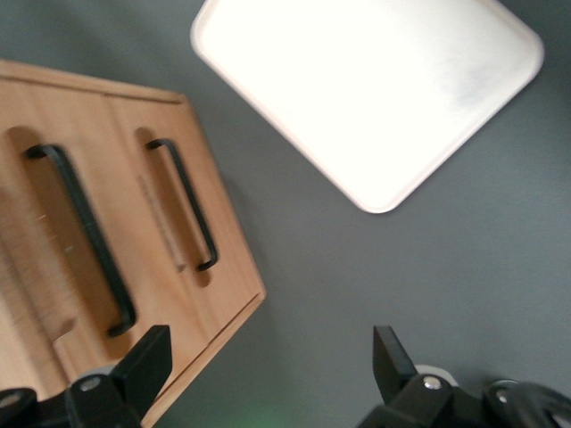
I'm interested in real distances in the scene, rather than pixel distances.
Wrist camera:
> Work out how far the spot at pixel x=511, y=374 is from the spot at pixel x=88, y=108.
approximately 62.2 cm
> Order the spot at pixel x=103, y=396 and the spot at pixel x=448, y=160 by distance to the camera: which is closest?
the spot at pixel x=103, y=396
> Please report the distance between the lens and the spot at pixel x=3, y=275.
approximately 24.0 cm
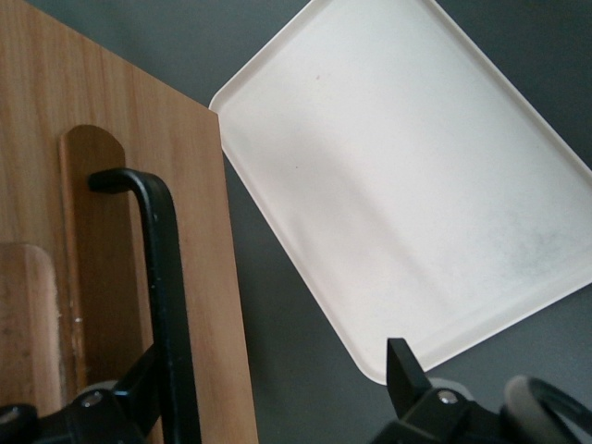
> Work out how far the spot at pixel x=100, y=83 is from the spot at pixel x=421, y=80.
approximately 29.5 cm
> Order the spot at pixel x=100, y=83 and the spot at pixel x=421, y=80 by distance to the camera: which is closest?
the spot at pixel x=100, y=83
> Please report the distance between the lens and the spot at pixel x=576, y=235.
approximately 30.5 cm
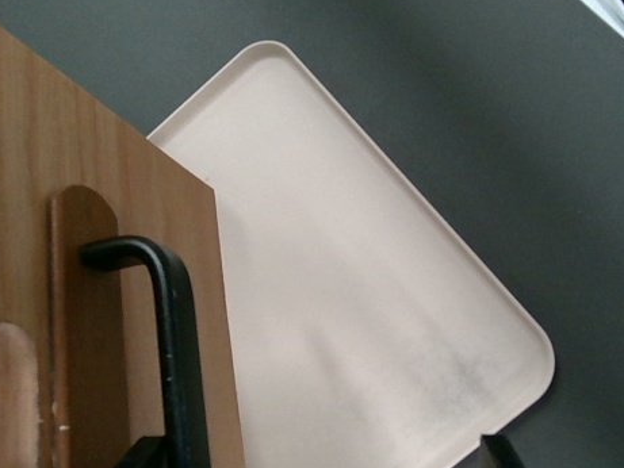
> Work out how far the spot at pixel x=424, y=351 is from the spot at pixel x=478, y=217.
approximately 10.9 cm
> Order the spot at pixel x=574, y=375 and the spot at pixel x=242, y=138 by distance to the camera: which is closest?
the spot at pixel x=574, y=375
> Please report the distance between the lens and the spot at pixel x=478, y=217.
approximately 38.9 cm
